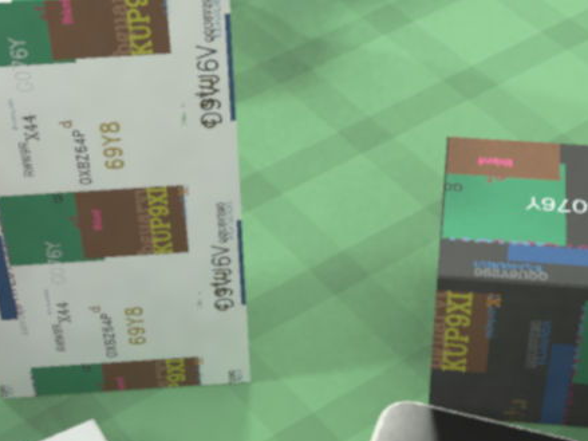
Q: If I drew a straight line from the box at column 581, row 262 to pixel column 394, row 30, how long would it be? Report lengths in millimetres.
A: The distance is about 235 mm.
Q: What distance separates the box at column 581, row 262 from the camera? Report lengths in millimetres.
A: Roughly 498 mm.
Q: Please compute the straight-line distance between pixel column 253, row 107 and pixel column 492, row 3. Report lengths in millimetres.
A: Approximately 131 mm.
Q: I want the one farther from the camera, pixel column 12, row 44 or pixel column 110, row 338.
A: Looks like pixel column 110, row 338.
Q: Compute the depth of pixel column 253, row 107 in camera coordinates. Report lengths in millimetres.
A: Looks like 667 mm.
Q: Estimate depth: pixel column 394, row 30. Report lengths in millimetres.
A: Looks like 705 mm.
